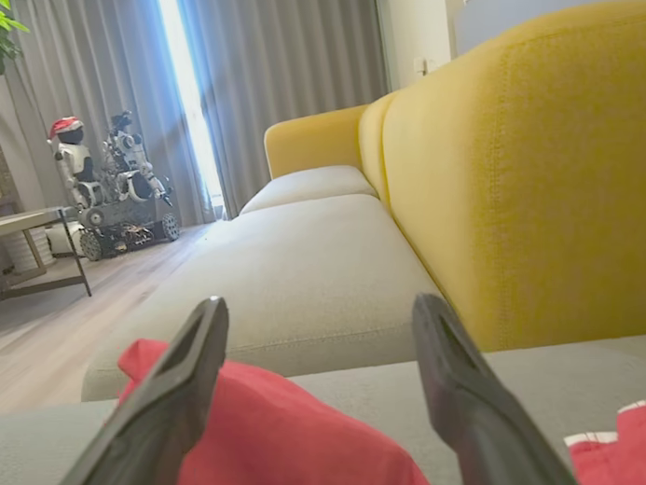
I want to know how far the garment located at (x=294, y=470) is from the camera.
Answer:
Roughly 6.5 in.
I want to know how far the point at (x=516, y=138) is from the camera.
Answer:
Roughly 19.7 in.
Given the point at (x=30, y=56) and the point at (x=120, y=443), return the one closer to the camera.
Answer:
The point at (x=120, y=443).
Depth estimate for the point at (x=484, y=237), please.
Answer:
Roughly 21.6 in.
